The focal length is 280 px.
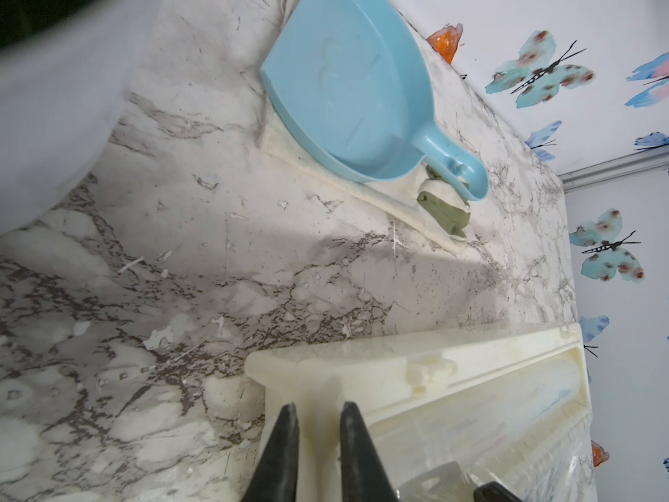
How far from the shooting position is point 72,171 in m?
0.108

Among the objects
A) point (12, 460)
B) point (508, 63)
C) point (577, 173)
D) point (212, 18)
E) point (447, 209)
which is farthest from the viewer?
point (577, 173)

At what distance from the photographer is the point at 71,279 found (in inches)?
4.10

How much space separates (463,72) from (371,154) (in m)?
0.269

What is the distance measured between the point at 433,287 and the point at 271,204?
17.7cm

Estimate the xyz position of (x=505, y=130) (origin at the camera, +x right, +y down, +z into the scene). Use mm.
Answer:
(255, -170, 450)

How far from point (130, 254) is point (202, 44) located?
113mm

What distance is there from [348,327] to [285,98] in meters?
0.144

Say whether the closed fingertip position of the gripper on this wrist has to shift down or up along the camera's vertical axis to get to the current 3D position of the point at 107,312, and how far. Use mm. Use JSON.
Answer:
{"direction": "up", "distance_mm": 28}

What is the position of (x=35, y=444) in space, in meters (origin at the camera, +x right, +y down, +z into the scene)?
(-0.110, 0.066, 0.093)

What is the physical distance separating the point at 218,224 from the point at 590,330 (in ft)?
2.634

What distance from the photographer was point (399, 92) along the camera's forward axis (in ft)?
0.779

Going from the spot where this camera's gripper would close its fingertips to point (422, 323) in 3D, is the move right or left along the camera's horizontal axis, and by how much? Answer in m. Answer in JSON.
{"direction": "right", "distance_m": 0.085}

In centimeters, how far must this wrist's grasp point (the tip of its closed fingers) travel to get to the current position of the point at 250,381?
6.7

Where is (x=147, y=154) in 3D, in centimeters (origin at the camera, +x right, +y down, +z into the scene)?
(-8.9, -4.3, 12.7)

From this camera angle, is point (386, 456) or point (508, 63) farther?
point (508, 63)

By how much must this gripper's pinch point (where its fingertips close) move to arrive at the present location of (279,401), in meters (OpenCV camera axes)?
(-0.020, 0.018, 0.043)

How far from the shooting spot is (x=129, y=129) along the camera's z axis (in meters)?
0.123

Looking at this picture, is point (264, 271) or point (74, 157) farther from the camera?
point (264, 271)

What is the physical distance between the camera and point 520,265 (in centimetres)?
42.5

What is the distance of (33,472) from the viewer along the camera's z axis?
91 mm

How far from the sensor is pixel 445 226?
28.0 cm

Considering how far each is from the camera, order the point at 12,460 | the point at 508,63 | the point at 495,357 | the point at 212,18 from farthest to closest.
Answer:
1. the point at 508,63
2. the point at 495,357
3. the point at 212,18
4. the point at 12,460

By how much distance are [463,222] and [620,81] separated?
1.215 feet

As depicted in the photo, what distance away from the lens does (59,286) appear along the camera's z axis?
102 mm

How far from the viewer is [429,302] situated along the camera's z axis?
266 millimetres

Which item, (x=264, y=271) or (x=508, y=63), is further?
(x=508, y=63)
